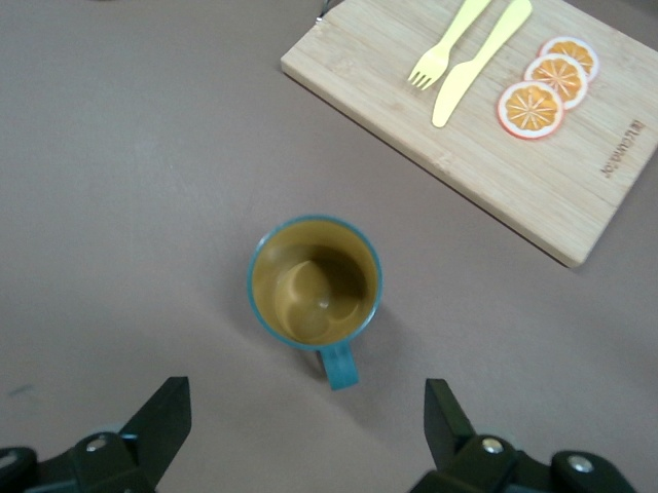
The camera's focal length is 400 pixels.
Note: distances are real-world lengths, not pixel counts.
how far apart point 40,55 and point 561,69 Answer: Best guess: 51.4 centimeters.
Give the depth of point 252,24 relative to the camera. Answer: Around 41.5 centimeters.
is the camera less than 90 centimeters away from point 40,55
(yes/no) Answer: yes
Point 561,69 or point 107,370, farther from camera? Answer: That's point 561,69.
